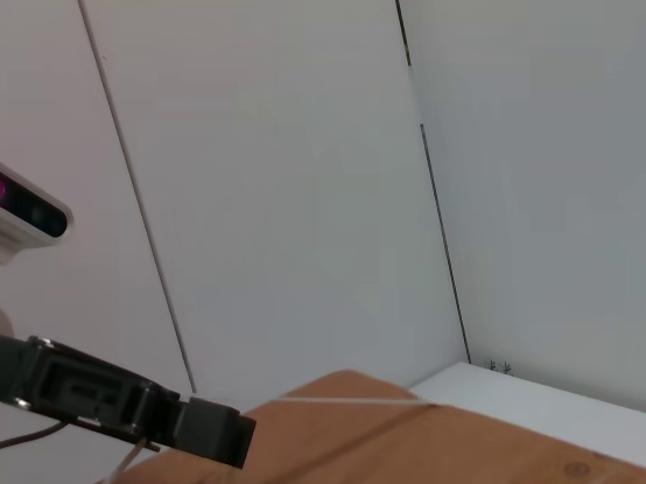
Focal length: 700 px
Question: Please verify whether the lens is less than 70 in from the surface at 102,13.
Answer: yes

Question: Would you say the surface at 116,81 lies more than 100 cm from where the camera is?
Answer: no

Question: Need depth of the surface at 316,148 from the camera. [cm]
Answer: 94.6

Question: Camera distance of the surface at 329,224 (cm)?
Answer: 96.7

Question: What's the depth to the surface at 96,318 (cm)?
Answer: 80.1

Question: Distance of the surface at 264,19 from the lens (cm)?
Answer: 88.7

